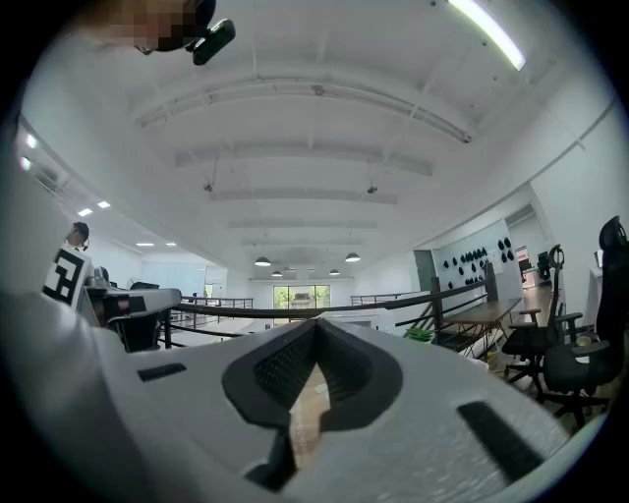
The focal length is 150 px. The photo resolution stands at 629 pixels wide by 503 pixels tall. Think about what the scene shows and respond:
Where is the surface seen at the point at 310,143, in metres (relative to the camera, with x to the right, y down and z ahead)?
(-0.098, -1.821, 2.305)

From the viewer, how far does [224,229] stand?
190.46 inches

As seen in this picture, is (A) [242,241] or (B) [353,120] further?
(A) [242,241]

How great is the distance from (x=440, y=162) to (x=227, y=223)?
6321mm

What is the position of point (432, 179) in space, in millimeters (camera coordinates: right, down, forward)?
(2743, -1587, 2753)

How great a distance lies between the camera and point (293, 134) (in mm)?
2149

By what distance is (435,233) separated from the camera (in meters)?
2.90

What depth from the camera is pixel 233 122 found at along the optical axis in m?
1.76

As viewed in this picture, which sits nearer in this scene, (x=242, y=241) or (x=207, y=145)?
(x=207, y=145)

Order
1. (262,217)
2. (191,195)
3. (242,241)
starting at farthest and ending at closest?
(242,241) → (262,217) → (191,195)

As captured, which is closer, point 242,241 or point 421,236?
point 421,236

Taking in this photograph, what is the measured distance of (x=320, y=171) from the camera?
3076 mm

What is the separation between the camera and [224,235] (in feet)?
16.23

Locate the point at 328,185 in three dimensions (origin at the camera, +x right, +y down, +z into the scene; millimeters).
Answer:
(328, -1550, 3538)

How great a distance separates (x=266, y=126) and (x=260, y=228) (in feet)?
11.27

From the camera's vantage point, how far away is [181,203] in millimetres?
2935

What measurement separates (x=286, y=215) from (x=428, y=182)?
159.88 inches

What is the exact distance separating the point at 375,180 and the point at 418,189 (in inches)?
47.38

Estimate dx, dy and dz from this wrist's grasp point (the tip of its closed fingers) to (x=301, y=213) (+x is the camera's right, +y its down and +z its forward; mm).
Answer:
(-446, -1104, 4469)

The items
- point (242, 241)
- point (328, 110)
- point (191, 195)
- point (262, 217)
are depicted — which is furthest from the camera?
point (242, 241)

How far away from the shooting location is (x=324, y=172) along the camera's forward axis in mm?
3111

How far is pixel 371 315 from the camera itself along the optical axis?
722 millimetres

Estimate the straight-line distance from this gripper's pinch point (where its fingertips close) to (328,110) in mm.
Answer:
2702

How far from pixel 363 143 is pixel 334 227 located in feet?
9.98

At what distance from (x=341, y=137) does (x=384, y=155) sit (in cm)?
98.2

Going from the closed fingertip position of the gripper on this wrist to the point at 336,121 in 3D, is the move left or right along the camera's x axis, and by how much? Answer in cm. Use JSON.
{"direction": "right", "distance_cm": 34.4}
